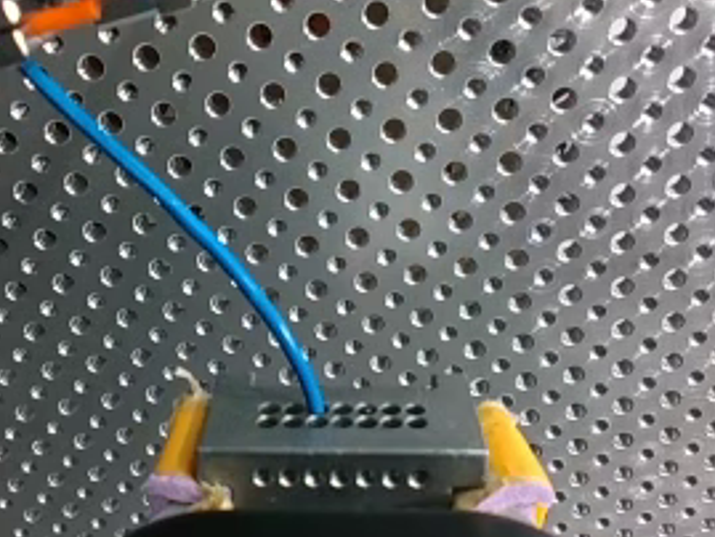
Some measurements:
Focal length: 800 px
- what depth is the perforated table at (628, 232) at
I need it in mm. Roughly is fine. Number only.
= 312
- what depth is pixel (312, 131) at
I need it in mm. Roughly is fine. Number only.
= 292
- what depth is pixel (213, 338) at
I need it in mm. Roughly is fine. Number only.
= 332
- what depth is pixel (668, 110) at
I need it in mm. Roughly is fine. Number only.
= 290
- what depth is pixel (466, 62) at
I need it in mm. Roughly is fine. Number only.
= 281
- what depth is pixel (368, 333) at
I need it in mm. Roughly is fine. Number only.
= 332
